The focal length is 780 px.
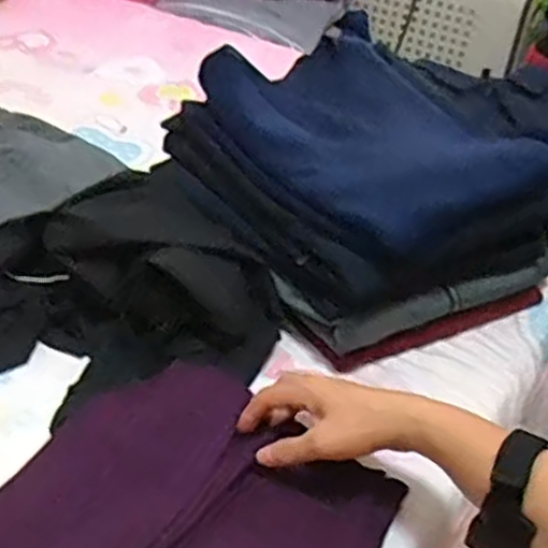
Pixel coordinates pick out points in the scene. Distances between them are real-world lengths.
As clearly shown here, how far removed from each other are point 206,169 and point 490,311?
318 millimetres

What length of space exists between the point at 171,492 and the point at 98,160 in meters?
0.454

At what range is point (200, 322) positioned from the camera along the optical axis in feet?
2.216

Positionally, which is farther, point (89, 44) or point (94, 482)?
point (89, 44)

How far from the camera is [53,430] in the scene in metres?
0.611

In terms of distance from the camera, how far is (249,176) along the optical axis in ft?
2.456

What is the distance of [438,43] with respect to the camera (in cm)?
160.8

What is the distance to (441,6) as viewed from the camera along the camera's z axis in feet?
5.188

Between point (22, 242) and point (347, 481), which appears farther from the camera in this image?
point (22, 242)

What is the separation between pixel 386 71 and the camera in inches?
34.94

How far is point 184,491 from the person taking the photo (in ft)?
1.830

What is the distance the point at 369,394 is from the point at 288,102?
1.257 feet

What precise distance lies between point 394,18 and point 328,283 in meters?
1.115

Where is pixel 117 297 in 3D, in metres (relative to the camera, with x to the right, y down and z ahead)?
(-0.138, 0.020, 0.680)

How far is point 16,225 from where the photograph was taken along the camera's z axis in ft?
2.321

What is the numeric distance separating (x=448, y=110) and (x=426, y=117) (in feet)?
0.186

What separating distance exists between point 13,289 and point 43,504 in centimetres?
23.7

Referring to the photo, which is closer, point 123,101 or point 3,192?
point 3,192

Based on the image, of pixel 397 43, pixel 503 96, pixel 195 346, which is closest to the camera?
pixel 195 346

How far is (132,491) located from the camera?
0.558 meters

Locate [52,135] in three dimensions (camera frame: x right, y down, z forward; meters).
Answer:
(-0.262, -0.163, 0.909)

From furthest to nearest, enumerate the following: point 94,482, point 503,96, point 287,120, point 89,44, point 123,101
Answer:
point 89,44, point 123,101, point 503,96, point 287,120, point 94,482

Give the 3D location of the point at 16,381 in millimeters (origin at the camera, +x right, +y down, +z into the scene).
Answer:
(-224, 94, 665)
